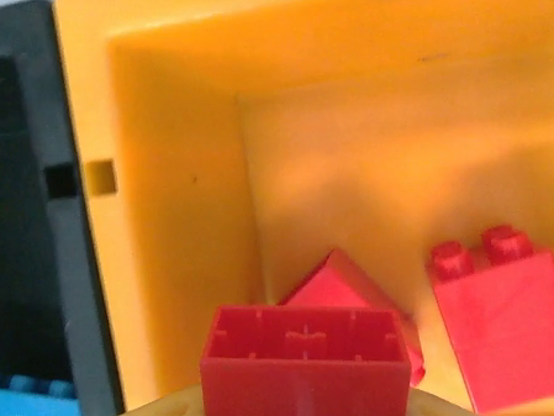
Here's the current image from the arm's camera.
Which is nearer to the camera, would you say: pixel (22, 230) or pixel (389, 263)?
Pixel (389, 263).
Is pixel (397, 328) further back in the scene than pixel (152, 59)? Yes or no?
No.
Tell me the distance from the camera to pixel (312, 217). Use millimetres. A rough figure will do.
160 mm.
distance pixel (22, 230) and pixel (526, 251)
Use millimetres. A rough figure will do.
175 mm.
